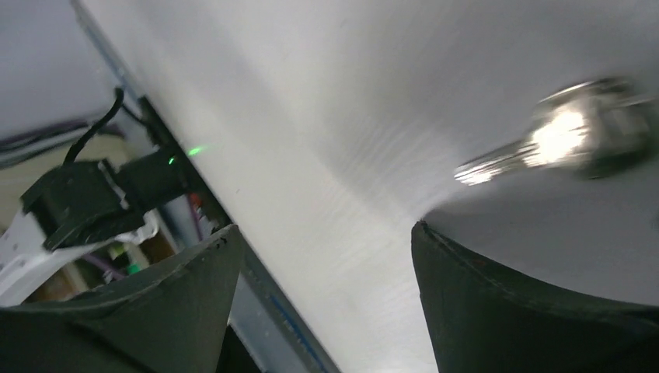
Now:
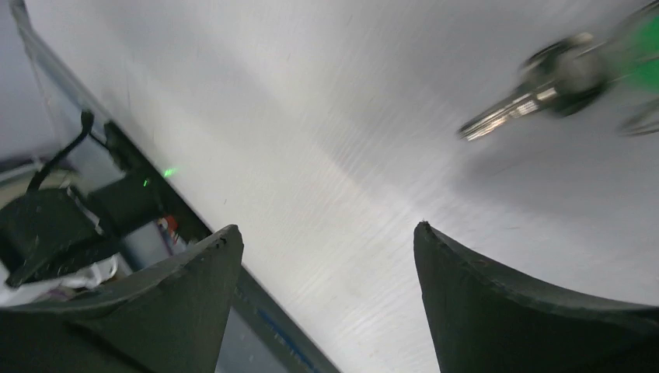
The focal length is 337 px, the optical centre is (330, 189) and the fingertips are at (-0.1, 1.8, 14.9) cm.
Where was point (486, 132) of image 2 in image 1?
[486, 180]
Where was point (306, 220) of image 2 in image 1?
[308, 224]
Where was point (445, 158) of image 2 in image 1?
[442, 195]
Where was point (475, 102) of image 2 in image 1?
[479, 138]
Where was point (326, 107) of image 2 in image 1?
[324, 116]
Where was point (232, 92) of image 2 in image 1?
[239, 86]
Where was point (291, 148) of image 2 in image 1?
[293, 151]
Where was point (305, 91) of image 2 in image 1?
[303, 97]
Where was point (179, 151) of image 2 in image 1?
[199, 134]
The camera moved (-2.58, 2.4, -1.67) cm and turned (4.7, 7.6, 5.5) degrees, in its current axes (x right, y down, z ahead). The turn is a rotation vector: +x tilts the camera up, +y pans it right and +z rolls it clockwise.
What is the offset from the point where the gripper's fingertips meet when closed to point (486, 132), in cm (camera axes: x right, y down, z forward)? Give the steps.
Same point in image 1: (486, 180)
Lens distortion: small
Without the rotation = (486, 180) rotated by (-4.7, -7.6, -5.5) degrees = (434, 195)
Shift in y = 195 - 132 = 63 px
Pixels from centre = 195 - 189 = 6 px
Depth = (focal length * move down - pixels from centre * move ahead) / shift = (337 * 2.4 - 6 * (-1.67)) / 63 = (808.8 - (-10.02)) / 63 = 818.82 / 63 = 13.0 cm
Right of the camera = (x - centre x) * depth / focal length = (486 - 330) * 13.0 / 337 = 6.0 cm
Down from the camera = (y - centre y) * depth / focal length = (132 - 189) * 13.0 / 337 = -2.2 cm
From the fingertips = (right, down, depth) - fingertips = (6.0, -2.2, 13.0) - (-0.1, 1.8, 14.9) = (6.1, -4.0, -1.9) cm
Would the fingertips close on that exact spot? no
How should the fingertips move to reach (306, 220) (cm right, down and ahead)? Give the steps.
Same point in image 1: (308, 224)
Lens distortion: small
Without the rotation = (308, 224) rotated by (-4.7, -7.6, -5.5) degrees = (267, 257)
Shift in x = 267 - 306 = -39 px
Pixels from centre = 267 - 330 = -63 px
Depth = (focal length * move right - pixels from centre * move ahead) / shift = (337 * (-2.58) - (-63) * (-1.67)) / (-39) = (-869.46 - 105.21) / (-39) = -974.67 / (-39) = 25.0 cm
Right of the camera = (x - centre x) * depth / focal length = (306 - 330) * 25.0 / 337 = -1.8 cm
Down from the camera = (y - centre y) * depth / focal length = (220 - 189) * 25.0 / 337 = 2.3 cm
From the fingertips = (right, down, depth) - fingertips = (-1.8, 2.3, 25.0) - (-0.1, 1.8, 14.9) = (-1.7, 0.5, 10.1) cm
Would the fingertips close on that exact spot? no
